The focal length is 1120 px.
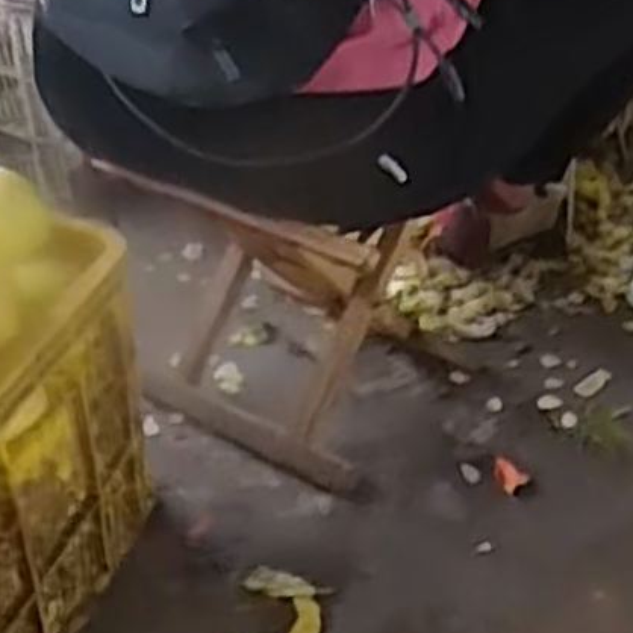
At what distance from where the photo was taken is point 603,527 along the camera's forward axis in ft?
3.58

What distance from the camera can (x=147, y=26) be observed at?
880 millimetres

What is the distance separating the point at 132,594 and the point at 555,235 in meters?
0.80

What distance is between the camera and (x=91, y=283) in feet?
3.11

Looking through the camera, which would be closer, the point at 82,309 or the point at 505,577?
the point at 82,309

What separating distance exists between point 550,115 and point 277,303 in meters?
0.47

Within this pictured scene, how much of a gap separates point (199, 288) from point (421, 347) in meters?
0.30

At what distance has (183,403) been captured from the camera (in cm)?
127.3

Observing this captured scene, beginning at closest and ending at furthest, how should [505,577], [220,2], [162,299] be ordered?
[220,2] < [505,577] < [162,299]

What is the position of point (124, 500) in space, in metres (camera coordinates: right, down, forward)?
(-0.178, 0.174, 1.078)

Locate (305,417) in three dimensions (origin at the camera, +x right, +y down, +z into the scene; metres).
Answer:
(-0.011, 0.112, 1.242)

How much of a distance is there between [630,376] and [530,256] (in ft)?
0.90

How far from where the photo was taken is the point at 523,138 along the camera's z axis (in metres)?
1.15

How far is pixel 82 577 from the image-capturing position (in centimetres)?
101.1

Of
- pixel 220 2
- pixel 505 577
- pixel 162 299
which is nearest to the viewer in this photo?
pixel 220 2

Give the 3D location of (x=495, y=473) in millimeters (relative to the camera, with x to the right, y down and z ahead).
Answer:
(187, 164, 1152)

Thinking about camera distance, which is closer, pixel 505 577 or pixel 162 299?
pixel 505 577

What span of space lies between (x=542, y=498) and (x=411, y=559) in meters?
0.16

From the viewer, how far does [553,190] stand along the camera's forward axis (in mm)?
1528

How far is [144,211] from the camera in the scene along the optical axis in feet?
5.18

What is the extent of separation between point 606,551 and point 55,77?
664mm

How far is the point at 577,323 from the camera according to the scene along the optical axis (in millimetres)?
1401

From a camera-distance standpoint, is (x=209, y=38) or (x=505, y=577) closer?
(x=209, y=38)
